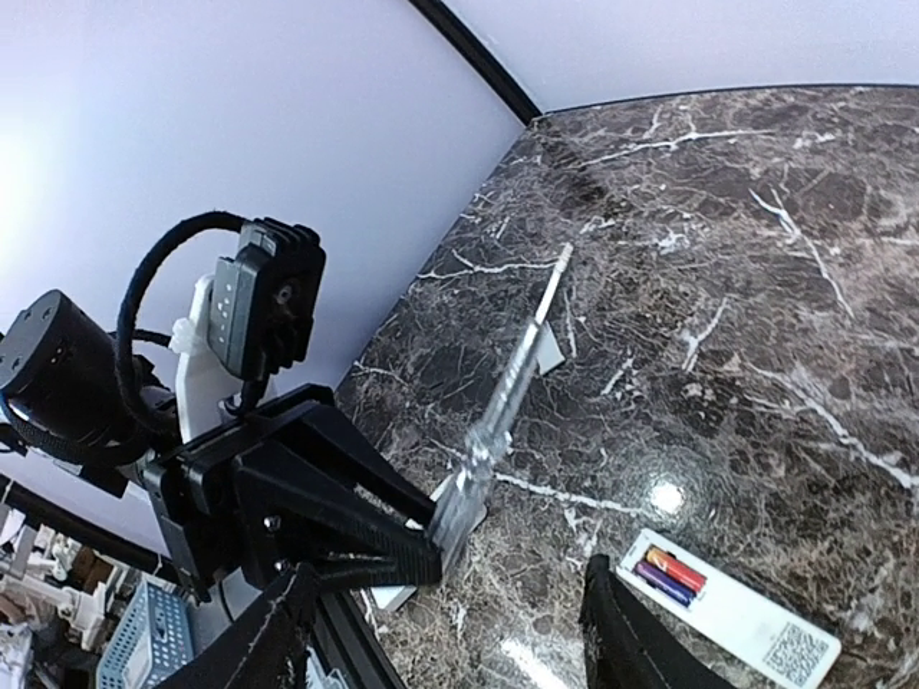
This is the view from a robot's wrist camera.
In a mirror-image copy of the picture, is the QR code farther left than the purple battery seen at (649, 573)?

Yes

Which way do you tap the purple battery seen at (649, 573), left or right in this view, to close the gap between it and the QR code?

Right

